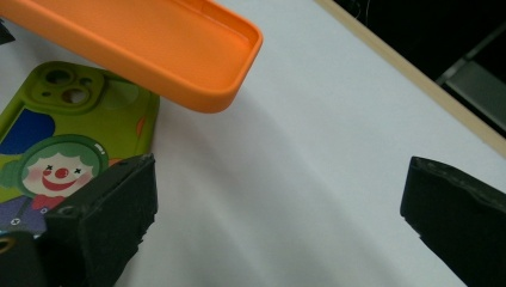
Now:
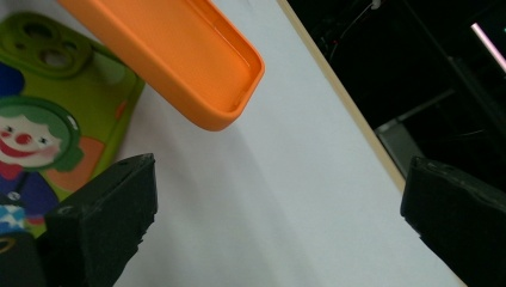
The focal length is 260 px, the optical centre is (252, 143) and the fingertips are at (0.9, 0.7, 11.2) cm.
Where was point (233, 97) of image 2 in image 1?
[230, 74]
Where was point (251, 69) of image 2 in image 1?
[250, 43]
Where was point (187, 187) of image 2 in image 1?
[225, 180]
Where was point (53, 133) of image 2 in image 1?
[84, 162]
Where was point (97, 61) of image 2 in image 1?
[115, 88]
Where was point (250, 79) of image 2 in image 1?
[248, 52]
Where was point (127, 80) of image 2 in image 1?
[141, 97]
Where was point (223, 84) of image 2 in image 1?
[218, 65]
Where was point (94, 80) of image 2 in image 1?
[113, 105]
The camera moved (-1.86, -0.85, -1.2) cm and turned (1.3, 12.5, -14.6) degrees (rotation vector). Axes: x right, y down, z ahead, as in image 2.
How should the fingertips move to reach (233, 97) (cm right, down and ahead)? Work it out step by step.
Same point in image 1: (230, 74)
Lens distortion: small
With the camera's turn undone = (230, 74) rotated by (-1.3, -12.5, 14.6) degrees = (190, 67)
Disparity in x = 190 - 233 = -43 px
Pixels from centre = 190 - 252 = -62 px
Depth = (focal length · move right - pixels from centre · move ahead) / disparity = (260 · (-1.86) - (-62) · (-1.2)) / (-43) = (-483.6 - 74.4) / (-43) = -558 / (-43) = 13.0 cm
Right of the camera = (x - centre x) · depth / focal length = (233 - 252) · 13.0 / 260 = -0.9 cm
Down from the camera = (y - centre y) · depth / focal length = (97 - 143) · 13.0 / 260 = -2.3 cm
From the fingertips = (right, down, depth) - fingertips = (-0.9, -2.3, 13.0) - (0.9, 0.7, 11.2) = (-1.8, -3.0, 1.8) cm
Is that point where the fingertips would close? no
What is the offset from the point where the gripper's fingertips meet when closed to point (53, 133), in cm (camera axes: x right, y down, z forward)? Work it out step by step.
Same point in image 1: (84, 162)
Lens distortion: small
With the camera's turn undone = (84, 162) rotated by (-1.3, -12.5, 14.6) degrees = (-11, 113)
Disparity in x = -11 - 53 = -64 px
Pixels from centre = -11 - 252 = -263 px
Depth = (focal length · move right - pixels from centre · move ahead) / disparity = (260 · (-1.86) - (-263) · (-1.2)) / (-64) = (-483.6 - 315.6) / (-64) = -799.2 / (-64) = 12.5 cm
Right of the camera = (x - centre x) · depth / focal length = (53 - 252) · 12.5 / 260 = -9.6 cm
Down from the camera = (y - centre y) · depth / focal length = (133 - 143) · 12.5 / 260 = -0.5 cm
From the fingertips = (right, down, depth) - fingertips = (-9.6, -0.5, 12.5) - (0.9, 0.7, 11.2) = (-10.5, -1.2, 1.3) cm
Is that point where the fingertips would close? no
